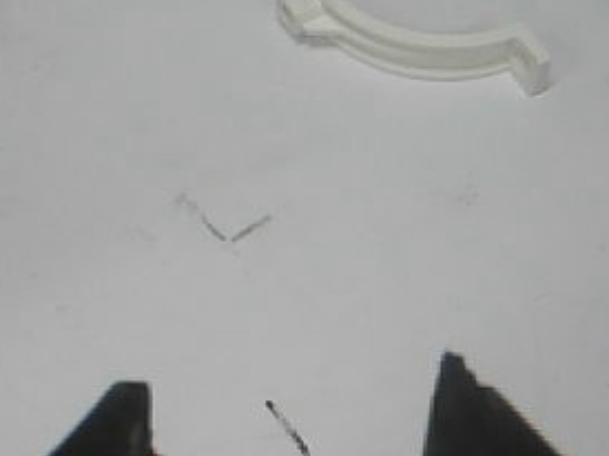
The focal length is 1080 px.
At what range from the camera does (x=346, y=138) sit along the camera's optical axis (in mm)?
408

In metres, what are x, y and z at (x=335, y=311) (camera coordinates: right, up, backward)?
(0.011, -0.028, -0.371)

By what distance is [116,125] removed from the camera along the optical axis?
41.1cm

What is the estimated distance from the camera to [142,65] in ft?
1.396

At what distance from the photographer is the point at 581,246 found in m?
0.384

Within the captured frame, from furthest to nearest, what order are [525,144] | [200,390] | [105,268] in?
[525,144], [105,268], [200,390]

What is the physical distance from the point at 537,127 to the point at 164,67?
0.146 meters

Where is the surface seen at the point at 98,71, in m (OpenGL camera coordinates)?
(-0.081, 0.061, -0.424)

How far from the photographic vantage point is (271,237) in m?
0.386

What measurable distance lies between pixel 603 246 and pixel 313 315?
106mm

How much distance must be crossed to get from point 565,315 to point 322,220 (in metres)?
0.091

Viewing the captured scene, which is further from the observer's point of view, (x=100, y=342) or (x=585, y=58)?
(x=585, y=58)

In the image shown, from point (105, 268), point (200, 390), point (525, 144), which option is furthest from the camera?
point (525, 144)

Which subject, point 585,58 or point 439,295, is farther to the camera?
point 585,58

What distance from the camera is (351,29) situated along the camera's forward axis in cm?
41.9

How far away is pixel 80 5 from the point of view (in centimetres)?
44.1

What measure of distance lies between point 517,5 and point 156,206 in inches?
6.69

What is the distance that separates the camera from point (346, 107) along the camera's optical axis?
41.5 cm

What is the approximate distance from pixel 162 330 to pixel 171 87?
0.104 meters

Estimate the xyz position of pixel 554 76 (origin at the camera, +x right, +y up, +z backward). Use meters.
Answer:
(0.098, 0.059, -0.423)

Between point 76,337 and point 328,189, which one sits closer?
point 76,337

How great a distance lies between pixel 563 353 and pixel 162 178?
155 millimetres

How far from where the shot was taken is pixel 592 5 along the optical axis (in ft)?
1.447
